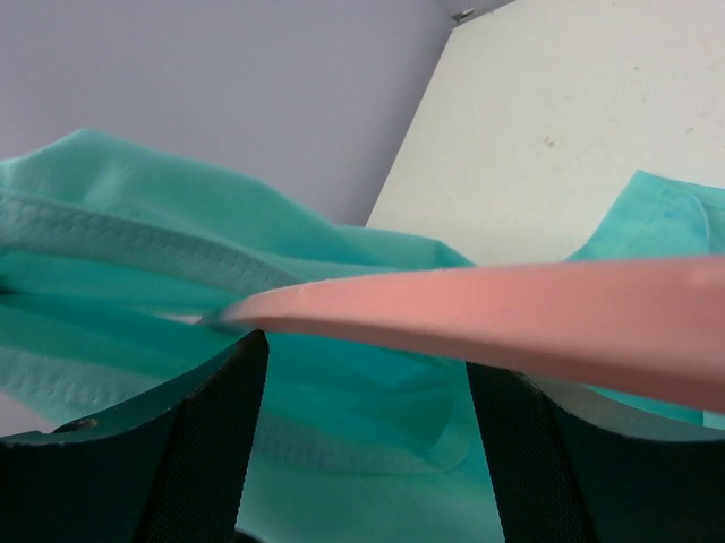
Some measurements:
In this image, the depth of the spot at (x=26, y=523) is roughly 51 mm.
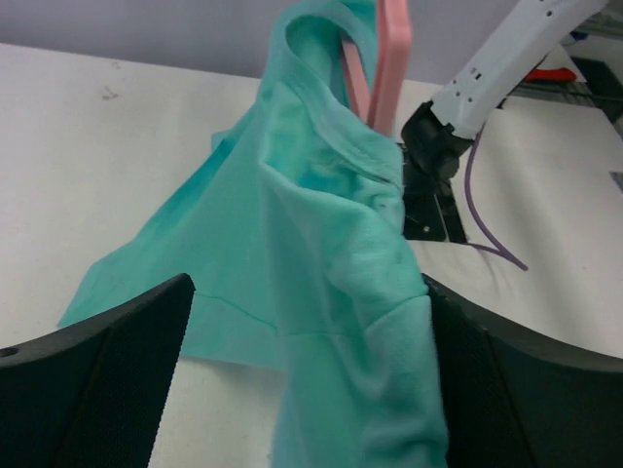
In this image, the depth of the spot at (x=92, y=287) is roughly 436 mm.
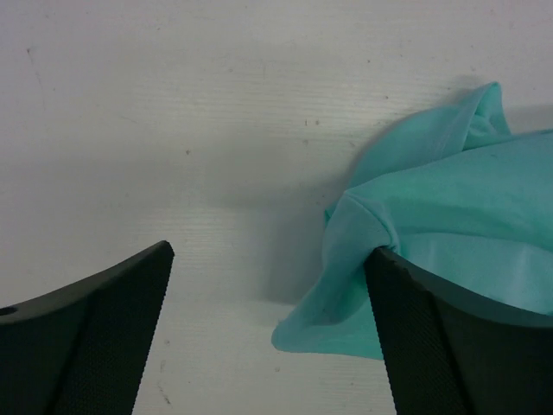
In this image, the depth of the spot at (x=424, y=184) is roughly 181 mm.
